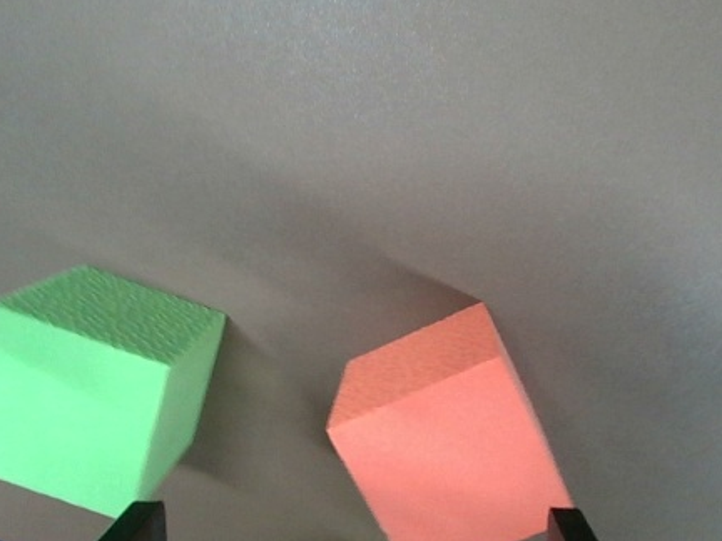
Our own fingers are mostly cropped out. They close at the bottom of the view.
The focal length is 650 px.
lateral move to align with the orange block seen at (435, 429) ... right by 2cm
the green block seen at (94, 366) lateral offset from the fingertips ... left by 8cm
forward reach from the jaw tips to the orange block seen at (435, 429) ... 3cm
